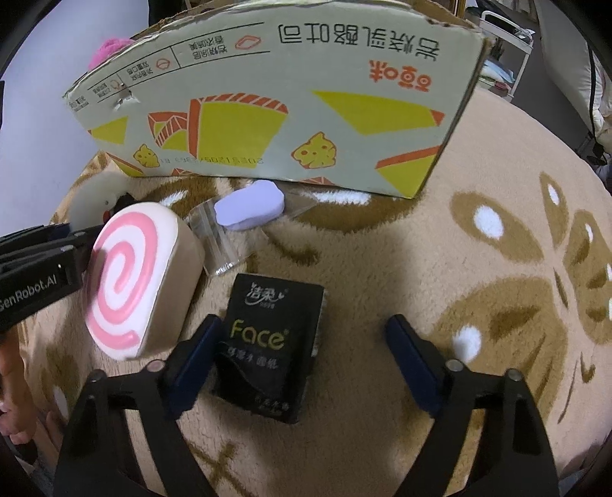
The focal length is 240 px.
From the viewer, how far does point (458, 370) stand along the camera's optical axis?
64 millimetres

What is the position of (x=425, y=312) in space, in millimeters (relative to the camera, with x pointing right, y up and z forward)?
(65, -32, 114)

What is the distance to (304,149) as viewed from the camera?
0.116 metres

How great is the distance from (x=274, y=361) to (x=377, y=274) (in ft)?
0.232

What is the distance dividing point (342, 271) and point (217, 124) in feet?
0.343

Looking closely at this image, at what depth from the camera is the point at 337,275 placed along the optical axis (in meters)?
0.127

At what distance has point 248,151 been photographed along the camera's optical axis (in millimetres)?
124

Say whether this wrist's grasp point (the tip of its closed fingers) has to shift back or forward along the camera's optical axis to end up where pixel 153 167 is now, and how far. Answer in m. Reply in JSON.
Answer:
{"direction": "forward", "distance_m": 0.019}

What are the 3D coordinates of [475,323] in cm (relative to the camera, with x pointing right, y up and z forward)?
(9.8, -4.0, 10.6)

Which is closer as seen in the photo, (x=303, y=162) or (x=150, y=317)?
(x=150, y=317)

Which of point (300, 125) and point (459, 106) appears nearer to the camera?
point (459, 106)

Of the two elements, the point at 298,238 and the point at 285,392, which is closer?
the point at 285,392

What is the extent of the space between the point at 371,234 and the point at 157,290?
0.383 feet

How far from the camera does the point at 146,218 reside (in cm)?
9.3

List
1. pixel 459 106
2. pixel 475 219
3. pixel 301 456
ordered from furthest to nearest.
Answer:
pixel 475 219
pixel 301 456
pixel 459 106

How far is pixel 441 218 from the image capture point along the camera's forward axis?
0.133m

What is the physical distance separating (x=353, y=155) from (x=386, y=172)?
2.2 cm

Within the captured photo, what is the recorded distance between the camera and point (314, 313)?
0.322 feet

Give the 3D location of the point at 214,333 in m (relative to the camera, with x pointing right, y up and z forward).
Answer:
(-0.041, -0.036, 0.097)

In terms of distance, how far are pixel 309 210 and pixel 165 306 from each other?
99 millimetres

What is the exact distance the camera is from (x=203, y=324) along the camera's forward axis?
96 mm

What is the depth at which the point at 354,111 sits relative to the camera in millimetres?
86

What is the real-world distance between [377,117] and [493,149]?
0.170 metres

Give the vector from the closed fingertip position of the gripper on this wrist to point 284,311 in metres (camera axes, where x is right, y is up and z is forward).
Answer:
(-0.010, 0.012, -0.029)

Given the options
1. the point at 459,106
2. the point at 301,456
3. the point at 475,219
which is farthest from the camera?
the point at 475,219

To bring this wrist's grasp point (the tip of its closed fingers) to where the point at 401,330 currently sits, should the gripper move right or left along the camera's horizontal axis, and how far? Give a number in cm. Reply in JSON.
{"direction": "right", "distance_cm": 4.1}

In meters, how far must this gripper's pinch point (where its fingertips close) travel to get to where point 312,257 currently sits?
0.035
